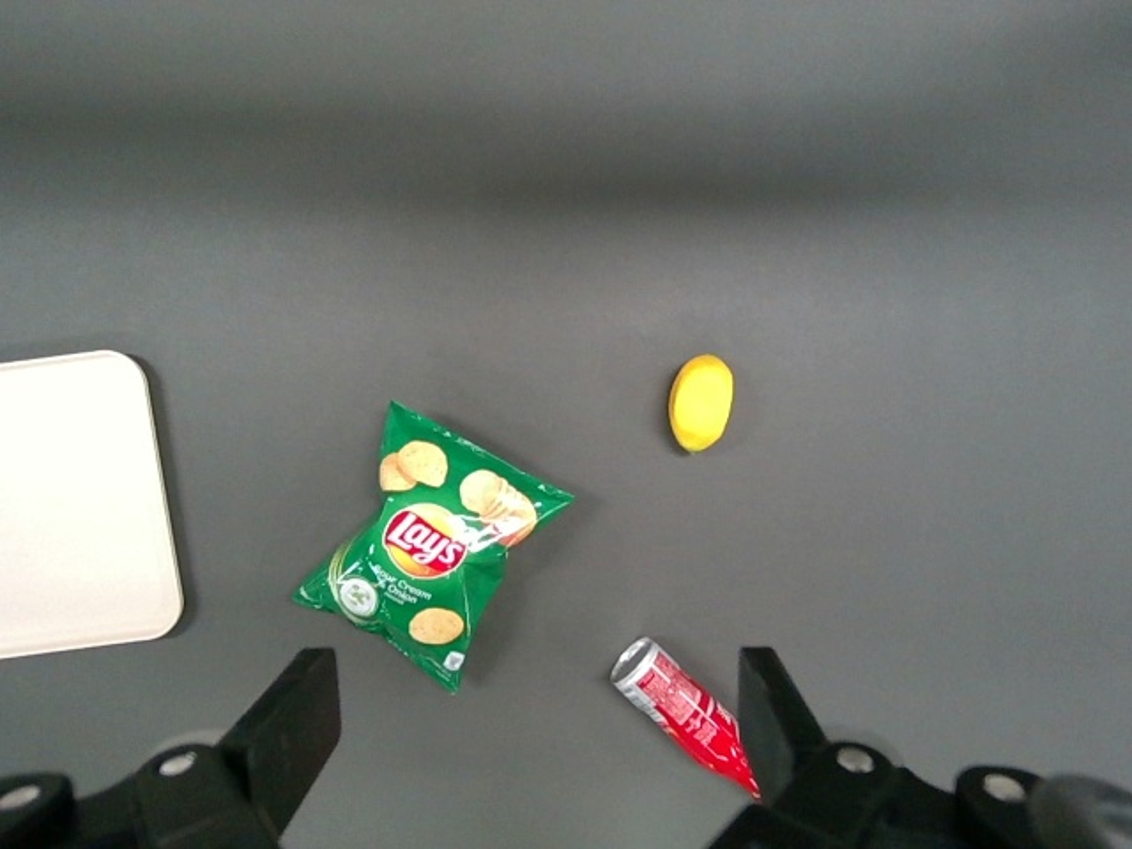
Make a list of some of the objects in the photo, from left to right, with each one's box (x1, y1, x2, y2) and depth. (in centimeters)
1. green chip bag: [294, 402, 573, 692]; 54.2 cm
2. red soda can: [610, 637, 761, 799]; 57.3 cm
3. yellow lemon: [669, 354, 734, 453]; 53.5 cm

